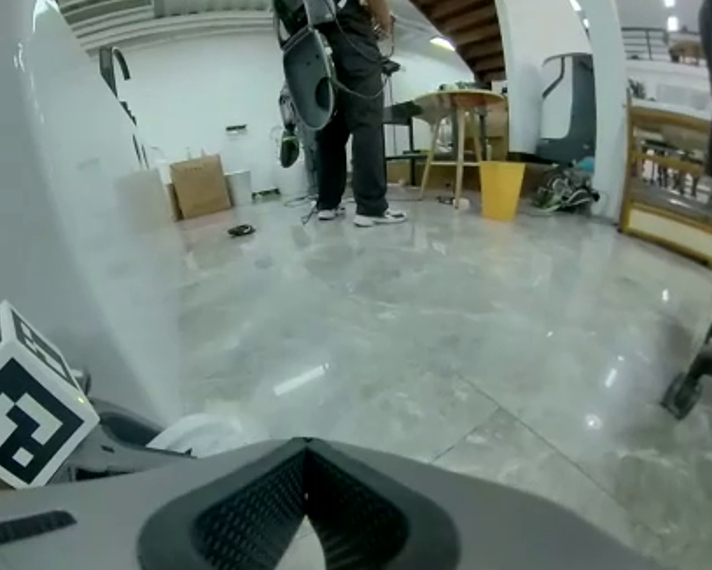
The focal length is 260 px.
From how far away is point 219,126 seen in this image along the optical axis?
10.067ft

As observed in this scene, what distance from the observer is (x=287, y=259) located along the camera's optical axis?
88.7 centimetres

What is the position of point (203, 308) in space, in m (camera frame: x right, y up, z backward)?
(-0.381, -0.054, -0.593)

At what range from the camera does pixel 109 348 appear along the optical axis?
0.187 m

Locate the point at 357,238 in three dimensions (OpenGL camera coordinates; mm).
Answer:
(9, 186, -1066)

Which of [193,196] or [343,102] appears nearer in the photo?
[343,102]

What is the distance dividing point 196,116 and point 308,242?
3.346 meters

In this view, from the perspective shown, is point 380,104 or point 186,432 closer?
point 186,432

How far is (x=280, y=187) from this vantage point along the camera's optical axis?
3.727 m

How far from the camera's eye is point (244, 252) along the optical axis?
1023 mm

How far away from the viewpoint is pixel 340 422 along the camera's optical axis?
0.993 ft

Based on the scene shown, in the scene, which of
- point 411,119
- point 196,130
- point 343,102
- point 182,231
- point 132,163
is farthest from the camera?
point 196,130

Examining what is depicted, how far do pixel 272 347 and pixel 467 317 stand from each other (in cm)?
37.9

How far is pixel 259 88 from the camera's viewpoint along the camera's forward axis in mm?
3171

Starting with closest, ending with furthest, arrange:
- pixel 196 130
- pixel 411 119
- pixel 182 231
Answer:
pixel 182 231 → pixel 411 119 → pixel 196 130

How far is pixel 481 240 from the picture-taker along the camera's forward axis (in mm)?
987

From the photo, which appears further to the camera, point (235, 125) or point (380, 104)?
point (235, 125)

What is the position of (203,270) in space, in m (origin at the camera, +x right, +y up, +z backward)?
(-0.555, 0.065, -0.874)

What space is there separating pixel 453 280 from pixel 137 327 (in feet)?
2.182

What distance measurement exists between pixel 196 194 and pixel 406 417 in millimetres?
3170

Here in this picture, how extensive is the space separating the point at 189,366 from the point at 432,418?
1.323ft

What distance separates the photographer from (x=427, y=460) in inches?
9.99

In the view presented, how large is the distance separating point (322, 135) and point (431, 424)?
4.409ft
